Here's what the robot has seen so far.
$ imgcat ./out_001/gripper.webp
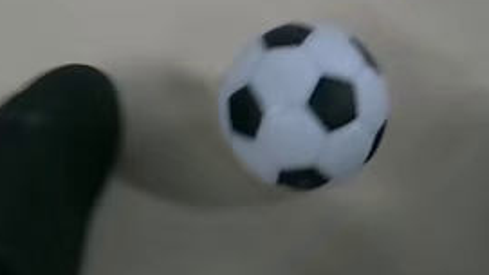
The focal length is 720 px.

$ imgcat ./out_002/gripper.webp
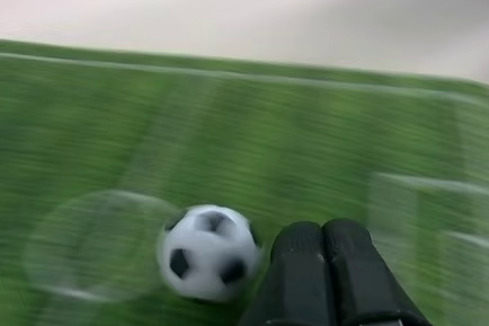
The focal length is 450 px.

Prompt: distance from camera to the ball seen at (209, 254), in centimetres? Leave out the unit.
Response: 9.9

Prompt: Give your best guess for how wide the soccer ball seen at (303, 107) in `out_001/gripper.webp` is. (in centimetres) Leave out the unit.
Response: 2.1

